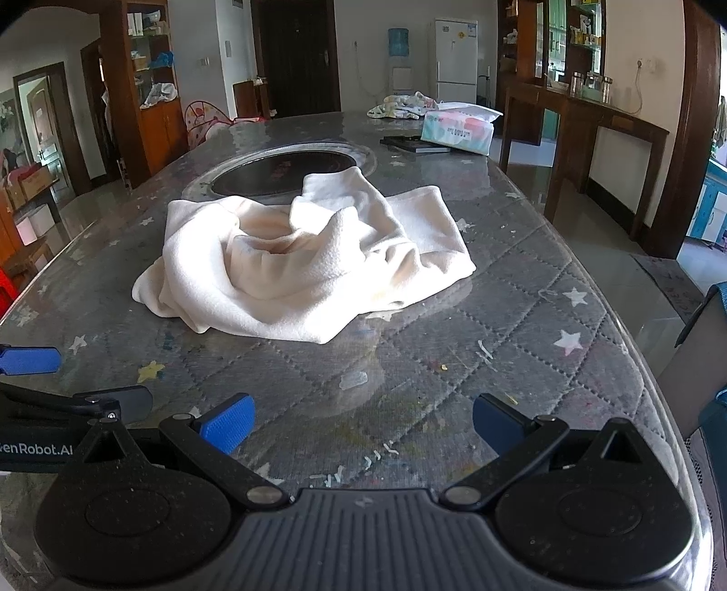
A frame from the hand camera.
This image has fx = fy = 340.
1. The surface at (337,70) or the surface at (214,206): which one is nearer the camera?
surface at (214,206)
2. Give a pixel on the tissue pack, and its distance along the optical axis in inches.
(456,129), 19.0 in
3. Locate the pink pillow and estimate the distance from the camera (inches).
not found
